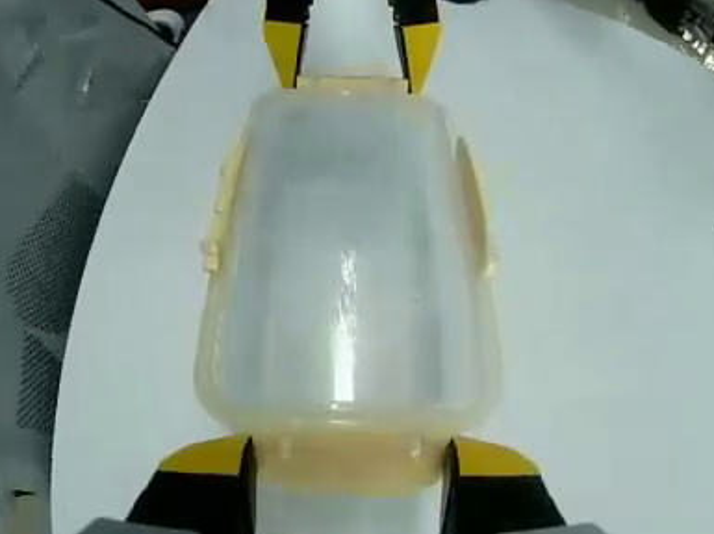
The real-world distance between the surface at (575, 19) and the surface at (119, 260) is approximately 72.0 cm.
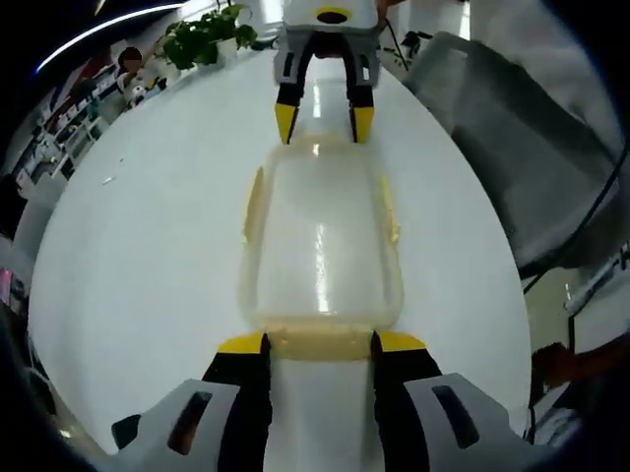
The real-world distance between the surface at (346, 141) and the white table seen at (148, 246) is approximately 24.6 cm.
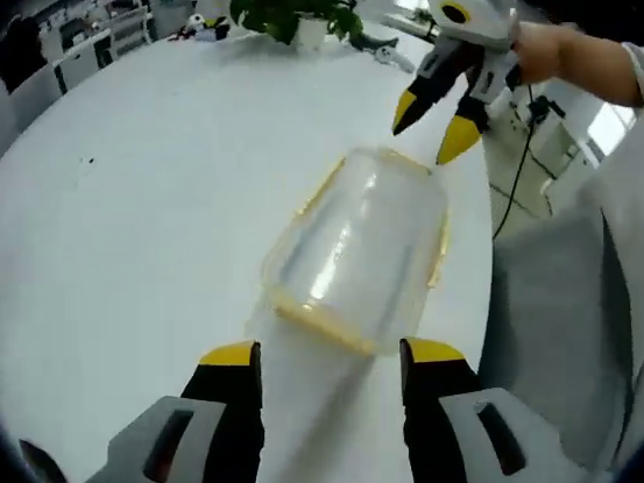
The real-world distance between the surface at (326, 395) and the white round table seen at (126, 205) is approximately 29.3 cm.
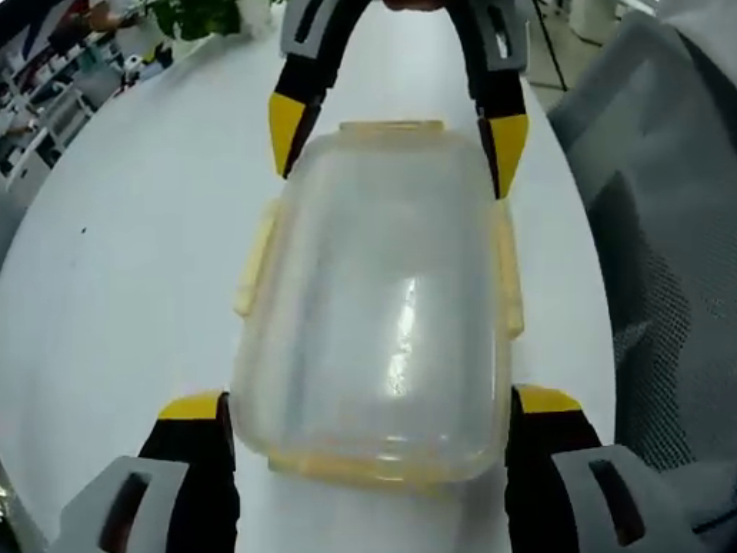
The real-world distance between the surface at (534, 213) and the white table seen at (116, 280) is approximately 40.0 cm.
